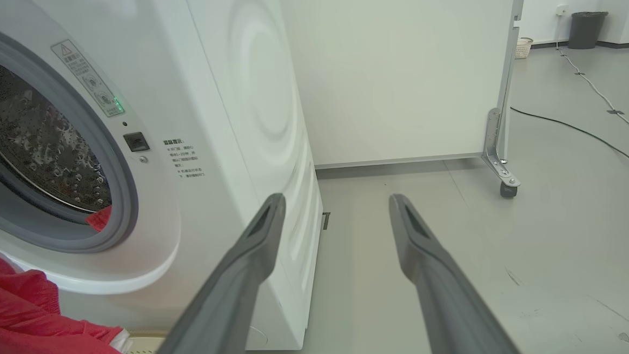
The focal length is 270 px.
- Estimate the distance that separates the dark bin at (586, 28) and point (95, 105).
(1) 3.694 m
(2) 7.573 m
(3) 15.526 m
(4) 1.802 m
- (1)
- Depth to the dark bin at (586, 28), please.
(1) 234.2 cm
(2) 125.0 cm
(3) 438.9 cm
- (1)
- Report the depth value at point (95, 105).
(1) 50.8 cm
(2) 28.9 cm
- (2)
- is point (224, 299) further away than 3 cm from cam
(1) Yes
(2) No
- (1)
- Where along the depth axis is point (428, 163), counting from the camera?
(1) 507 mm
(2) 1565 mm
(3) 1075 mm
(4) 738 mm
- (3)
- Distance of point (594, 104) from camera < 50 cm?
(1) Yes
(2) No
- (2)
